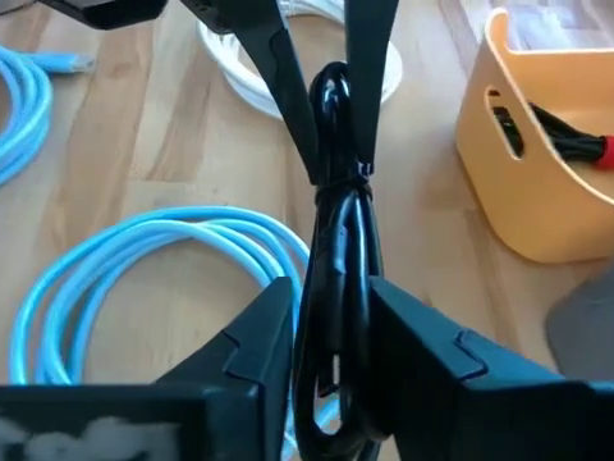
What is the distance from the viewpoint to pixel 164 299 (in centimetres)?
21.5

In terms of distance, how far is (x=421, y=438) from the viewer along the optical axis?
7.7 cm

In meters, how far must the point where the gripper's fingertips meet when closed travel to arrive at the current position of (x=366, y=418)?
0.031

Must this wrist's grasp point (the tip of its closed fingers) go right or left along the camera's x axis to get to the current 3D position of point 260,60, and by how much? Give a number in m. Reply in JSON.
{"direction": "left", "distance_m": 0.023}

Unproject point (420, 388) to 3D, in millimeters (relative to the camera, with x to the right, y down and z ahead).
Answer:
(21, 29, 77)

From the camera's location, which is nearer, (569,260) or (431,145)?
(569,260)

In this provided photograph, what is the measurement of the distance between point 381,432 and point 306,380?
0.062ft

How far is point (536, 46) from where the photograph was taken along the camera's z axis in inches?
14.18

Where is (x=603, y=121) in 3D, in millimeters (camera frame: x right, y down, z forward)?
(220, -81, 312)

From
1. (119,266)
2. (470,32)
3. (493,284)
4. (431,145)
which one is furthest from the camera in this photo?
(470,32)

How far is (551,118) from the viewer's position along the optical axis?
0.279 meters

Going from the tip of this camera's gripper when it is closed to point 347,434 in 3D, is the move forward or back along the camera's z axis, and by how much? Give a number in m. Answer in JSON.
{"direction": "back", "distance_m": 0.020}

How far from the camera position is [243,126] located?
0.921 feet

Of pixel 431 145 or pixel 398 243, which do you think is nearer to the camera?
pixel 398 243

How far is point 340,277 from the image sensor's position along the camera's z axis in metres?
0.100

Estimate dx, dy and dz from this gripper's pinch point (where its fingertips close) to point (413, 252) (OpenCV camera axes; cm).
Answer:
(5.4, -0.5, 13.5)

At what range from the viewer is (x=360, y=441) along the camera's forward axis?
0.294 ft

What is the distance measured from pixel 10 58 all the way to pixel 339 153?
256mm

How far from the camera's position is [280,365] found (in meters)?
0.075

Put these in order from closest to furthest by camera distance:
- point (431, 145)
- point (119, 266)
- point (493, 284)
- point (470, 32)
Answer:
1. point (119, 266)
2. point (493, 284)
3. point (431, 145)
4. point (470, 32)

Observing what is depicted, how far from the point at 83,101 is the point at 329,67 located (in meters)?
0.212

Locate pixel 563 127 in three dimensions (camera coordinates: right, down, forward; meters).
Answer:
(0.170, -0.068, 0.278)

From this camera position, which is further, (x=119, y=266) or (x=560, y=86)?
(x=560, y=86)

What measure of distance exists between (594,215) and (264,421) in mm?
192

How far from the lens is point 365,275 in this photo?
0.101 meters

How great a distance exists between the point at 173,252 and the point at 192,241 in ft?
0.040

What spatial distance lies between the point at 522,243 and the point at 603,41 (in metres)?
0.261
